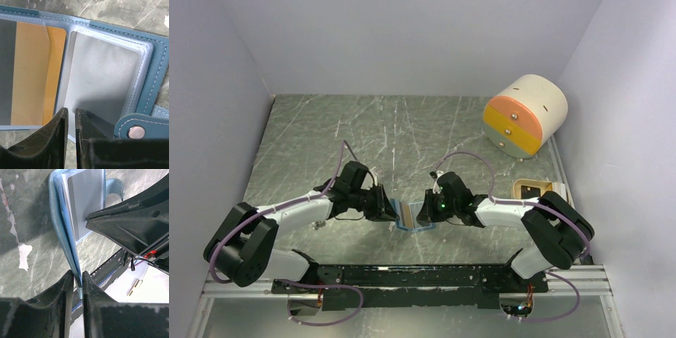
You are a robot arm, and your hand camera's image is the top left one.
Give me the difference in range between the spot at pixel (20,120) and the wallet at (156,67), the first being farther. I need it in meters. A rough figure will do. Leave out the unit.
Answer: 0.05
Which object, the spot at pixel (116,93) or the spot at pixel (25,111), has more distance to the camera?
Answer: spot at pixel (25,111)
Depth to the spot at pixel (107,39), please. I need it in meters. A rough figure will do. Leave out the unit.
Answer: 0.13
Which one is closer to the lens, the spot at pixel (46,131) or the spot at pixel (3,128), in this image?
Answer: spot at pixel (46,131)
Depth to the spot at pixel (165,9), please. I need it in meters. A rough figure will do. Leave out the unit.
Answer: 0.11
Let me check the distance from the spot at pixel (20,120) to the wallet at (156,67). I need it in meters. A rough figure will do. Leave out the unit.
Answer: 0.12
